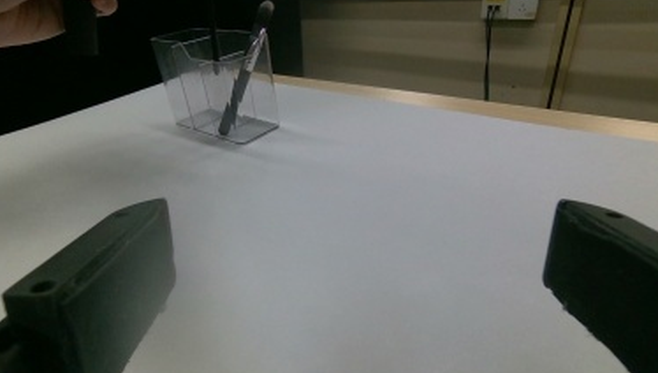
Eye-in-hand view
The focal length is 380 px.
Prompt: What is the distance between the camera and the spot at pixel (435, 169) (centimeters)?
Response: 32 centimeters

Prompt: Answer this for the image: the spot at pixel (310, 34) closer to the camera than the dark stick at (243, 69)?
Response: No

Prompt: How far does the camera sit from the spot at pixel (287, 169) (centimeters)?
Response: 34 centimeters

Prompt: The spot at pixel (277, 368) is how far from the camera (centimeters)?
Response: 18 centimeters

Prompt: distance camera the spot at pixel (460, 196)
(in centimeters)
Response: 29 centimeters

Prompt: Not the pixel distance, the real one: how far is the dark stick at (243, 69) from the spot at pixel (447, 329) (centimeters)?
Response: 29 centimeters

